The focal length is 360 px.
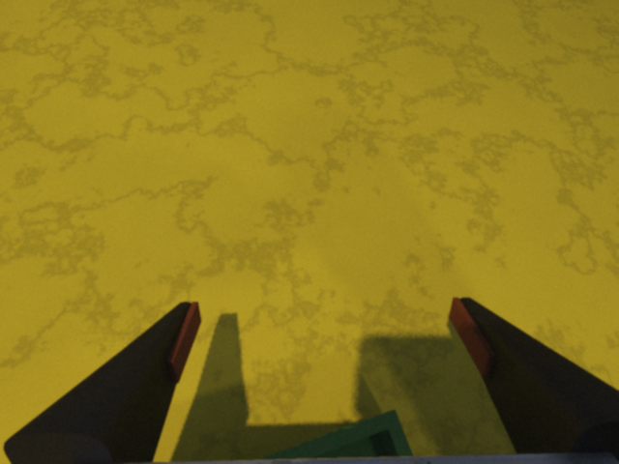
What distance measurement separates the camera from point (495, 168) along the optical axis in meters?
0.26

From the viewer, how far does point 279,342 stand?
0.18 m

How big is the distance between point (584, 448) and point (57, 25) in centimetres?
41.0

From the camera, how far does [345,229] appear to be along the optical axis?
21.9 centimetres

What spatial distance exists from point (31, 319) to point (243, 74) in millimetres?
215

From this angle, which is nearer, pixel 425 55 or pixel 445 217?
pixel 445 217

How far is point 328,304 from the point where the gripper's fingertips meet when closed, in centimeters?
4.0

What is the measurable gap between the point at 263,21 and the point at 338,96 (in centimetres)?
11.4

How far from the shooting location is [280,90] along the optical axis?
279mm

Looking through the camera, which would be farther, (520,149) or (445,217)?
(520,149)

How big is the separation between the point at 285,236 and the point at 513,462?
150 millimetres

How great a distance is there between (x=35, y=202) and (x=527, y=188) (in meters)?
0.31

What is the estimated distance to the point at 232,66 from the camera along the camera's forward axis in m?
0.29

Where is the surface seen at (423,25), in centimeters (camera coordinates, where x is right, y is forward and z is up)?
(10.8, 34.4, 19.7)

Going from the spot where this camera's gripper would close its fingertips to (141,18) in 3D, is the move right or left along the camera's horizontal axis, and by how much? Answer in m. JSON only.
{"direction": "left", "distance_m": 0.152}

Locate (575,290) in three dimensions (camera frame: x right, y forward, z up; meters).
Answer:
(0.156, 0.211, -0.034)

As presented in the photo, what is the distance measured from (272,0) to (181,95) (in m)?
0.15

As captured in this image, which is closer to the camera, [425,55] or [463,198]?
[463,198]

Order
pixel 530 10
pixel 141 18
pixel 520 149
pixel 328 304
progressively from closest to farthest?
pixel 328 304
pixel 520 149
pixel 141 18
pixel 530 10

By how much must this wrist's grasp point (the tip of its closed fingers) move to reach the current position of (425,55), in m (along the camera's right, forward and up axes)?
(0.095, 0.165, 0.189)

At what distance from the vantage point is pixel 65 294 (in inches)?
7.25

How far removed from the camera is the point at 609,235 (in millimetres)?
234

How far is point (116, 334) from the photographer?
0.578 feet

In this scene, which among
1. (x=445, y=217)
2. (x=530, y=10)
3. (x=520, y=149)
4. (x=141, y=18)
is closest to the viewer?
(x=445, y=217)

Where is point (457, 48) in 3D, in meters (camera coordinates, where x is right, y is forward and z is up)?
(0.135, 0.329, 0.167)

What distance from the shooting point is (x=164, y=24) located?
30.9 cm
